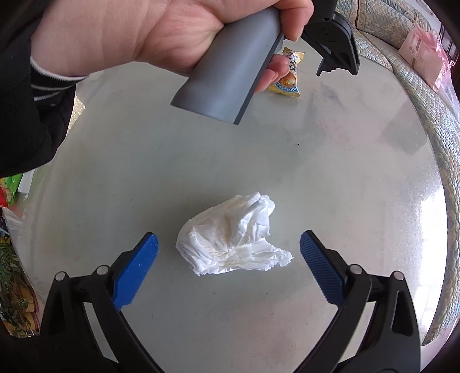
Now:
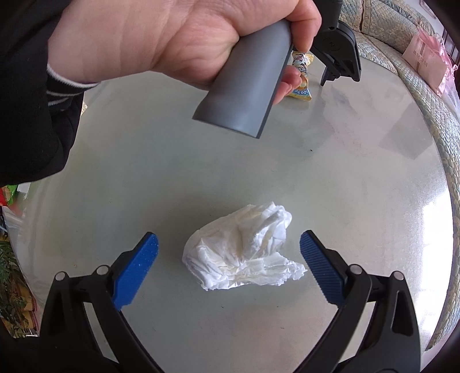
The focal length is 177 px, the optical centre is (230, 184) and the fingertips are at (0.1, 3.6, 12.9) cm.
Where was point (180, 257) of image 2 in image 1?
[174, 245]
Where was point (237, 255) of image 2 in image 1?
[226, 241]
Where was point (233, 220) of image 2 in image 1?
[222, 209]
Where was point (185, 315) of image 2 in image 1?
[179, 302]
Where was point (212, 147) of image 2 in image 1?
[205, 143]
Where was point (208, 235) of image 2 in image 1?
[199, 223]
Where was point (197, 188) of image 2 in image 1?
[191, 183]
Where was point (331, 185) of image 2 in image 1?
[319, 178]
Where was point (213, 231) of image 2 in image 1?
[204, 220]
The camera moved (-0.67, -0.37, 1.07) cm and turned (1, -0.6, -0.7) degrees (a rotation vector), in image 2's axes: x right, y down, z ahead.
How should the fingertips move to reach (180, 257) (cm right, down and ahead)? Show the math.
Match in image 1: (174, 245)
Lens distortion: small
Without the rotation = (174, 245) rotated by (-1, 0.6, 0.7) degrees = (175, 248)
Parallax in y = 248 - 257 = -9 px, too small to triangulate
Estimated depth: about 13.2 cm
Right of the camera: about -4.0 cm
Down from the camera: about 6.0 cm
Offset = (right, down, depth) - fingertips = (-4.0, 6.0, 13.2) - (0.1, 3.6, 12.9) = (-4.1, 2.4, 0.3) cm
Between the fingers? no
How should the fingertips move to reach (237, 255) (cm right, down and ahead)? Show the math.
Match in image 1: (226, 241)
Lens distortion: too large to triangulate
Estimated depth: about 10.3 cm
Right of the camera: about 0.5 cm
Down from the camera: about 4.4 cm
Offset = (right, down, depth) - fingertips = (0.5, 4.4, 10.3) - (0.1, 3.6, 12.9) = (0.4, 0.8, -2.6) cm
Between the fingers? maybe
